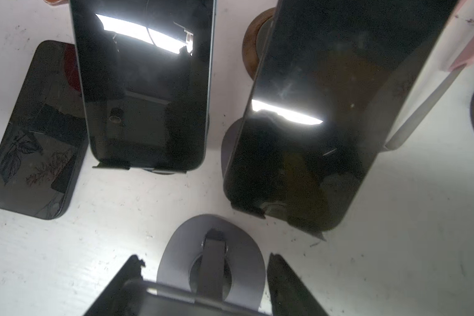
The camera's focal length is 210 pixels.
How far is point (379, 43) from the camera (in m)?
0.094
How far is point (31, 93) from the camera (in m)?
0.192
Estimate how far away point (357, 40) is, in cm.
9.5
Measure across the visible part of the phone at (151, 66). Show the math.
Physical span ≈ 7.0 cm
Edge pixels: (79, 66), (209, 66)
Apparent span = 209 - 79 = 130 px
